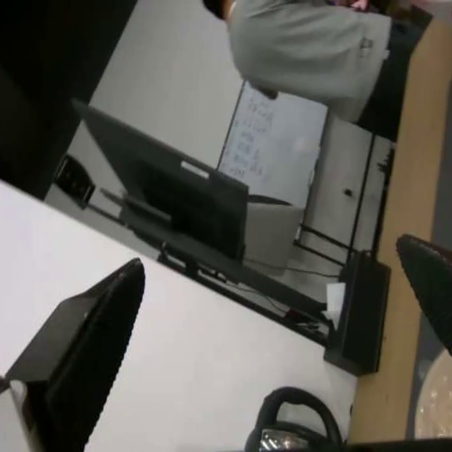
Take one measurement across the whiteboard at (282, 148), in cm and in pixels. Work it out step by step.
Physical size ≈ 88.4 cm
Opposite edges: (228, 132), (317, 158)
Size in the image = √((317 - 228)² + (158 - 132)²) = 93 px
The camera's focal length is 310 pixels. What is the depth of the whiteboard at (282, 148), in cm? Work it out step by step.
Distance = focal length · physical size / size in the image = 310 · 88.4 / 93 = 294.7 cm
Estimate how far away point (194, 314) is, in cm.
81.7
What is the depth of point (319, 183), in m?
3.174
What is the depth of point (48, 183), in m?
3.097
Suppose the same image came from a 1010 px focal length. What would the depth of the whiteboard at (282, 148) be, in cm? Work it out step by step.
Distance = focal length · physical size / size in the image = 1010 · 88.4 / 93 = 960.0 cm
